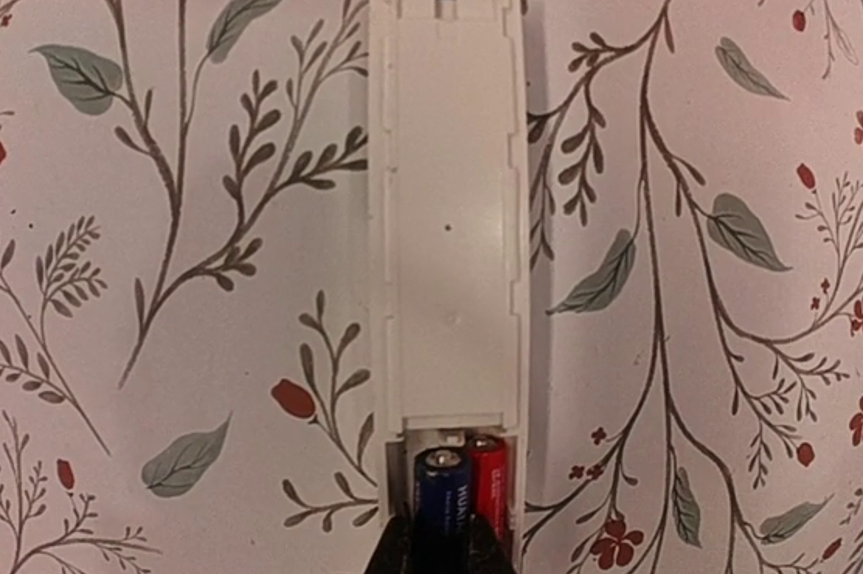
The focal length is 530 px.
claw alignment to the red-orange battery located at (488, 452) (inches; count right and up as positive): 0.4, 0.6
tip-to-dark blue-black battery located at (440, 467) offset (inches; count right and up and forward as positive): 0.0, 0.7, 0.1
